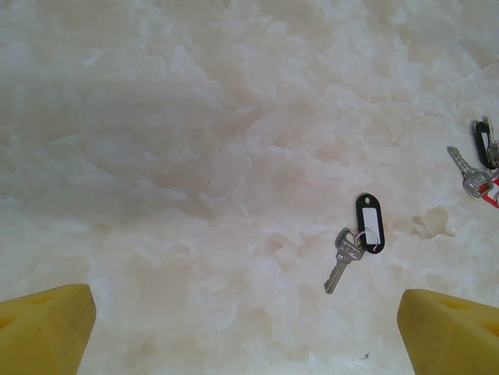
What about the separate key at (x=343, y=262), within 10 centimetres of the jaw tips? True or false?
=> False.
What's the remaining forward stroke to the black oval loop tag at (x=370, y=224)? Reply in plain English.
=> Roughly 14.6 centimetres.
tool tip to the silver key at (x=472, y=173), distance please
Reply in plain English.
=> The fingertips are 29.5 centimetres from the silver key at (x=472, y=173).
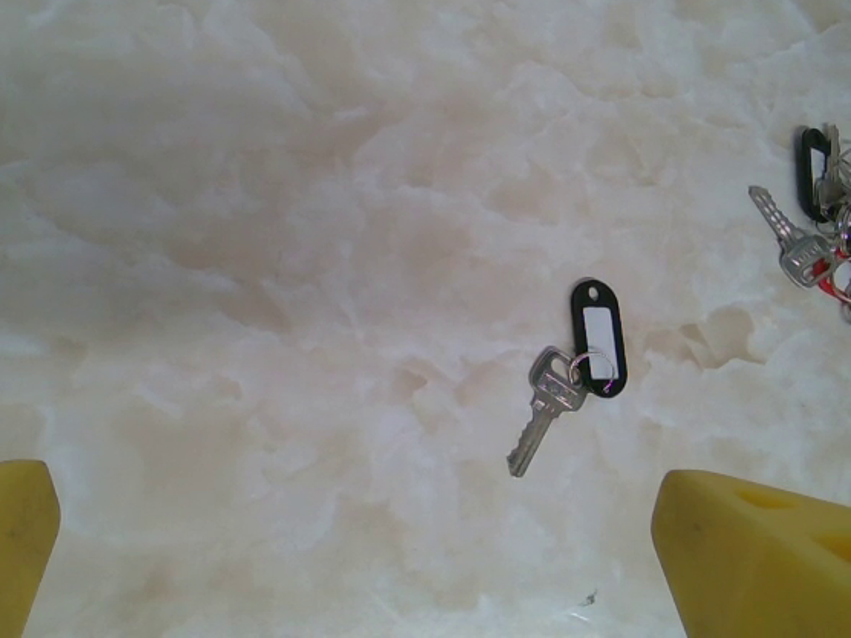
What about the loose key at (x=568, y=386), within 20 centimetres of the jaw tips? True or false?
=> True.
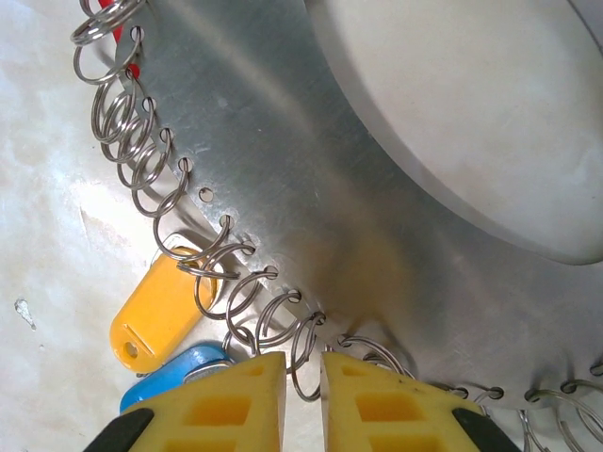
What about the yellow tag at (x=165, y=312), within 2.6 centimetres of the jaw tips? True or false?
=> False.
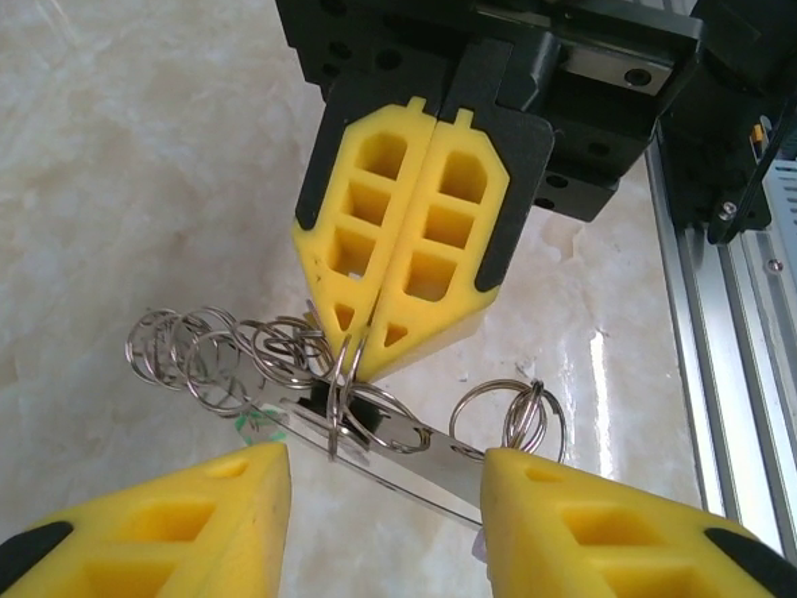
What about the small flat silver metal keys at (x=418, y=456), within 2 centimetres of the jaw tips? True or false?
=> False.
